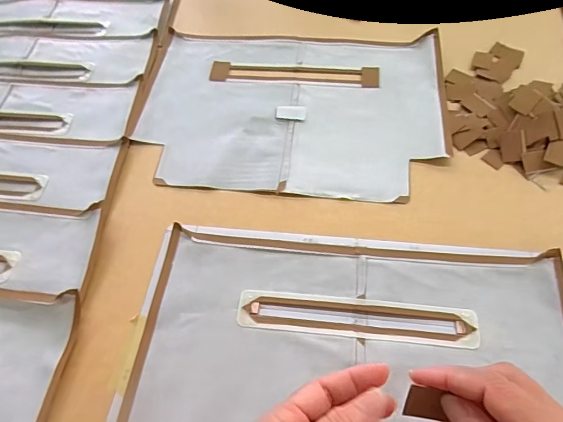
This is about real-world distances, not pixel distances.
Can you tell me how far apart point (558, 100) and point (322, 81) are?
25.0 centimetres

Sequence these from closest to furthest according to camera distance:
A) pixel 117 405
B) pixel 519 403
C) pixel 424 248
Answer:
1. pixel 519 403
2. pixel 117 405
3. pixel 424 248

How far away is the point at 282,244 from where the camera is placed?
1.252 feet

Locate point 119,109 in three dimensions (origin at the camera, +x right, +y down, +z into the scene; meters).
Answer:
(-0.189, -0.119, 0.469)

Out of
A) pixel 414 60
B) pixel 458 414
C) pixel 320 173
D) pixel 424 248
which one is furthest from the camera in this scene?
pixel 414 60

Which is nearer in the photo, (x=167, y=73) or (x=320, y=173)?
(x=320, y=173)

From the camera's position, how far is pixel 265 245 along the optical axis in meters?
0.382

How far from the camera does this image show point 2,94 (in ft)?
1.599

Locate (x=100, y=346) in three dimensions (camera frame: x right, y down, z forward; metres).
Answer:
(-0.153, 0.115, 0.340)

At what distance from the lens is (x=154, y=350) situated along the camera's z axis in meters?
0.337

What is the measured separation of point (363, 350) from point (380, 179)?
17.1 centimetres

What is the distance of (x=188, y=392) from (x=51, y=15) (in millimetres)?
542

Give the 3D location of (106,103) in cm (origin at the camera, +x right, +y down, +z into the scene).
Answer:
(-20.8, -12.8, 47.8)

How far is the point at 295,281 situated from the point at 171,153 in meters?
0.199

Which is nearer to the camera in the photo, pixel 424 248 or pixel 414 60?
pixel 424 248

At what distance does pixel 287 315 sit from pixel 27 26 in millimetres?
538

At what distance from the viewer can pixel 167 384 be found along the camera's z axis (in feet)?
1.052

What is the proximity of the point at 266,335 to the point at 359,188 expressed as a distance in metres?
0.171

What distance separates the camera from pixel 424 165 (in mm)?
413

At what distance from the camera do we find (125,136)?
0.445 meters

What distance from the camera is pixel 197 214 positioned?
0.399 m

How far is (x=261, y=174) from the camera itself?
1.375ft

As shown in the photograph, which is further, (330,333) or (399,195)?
(399,195)
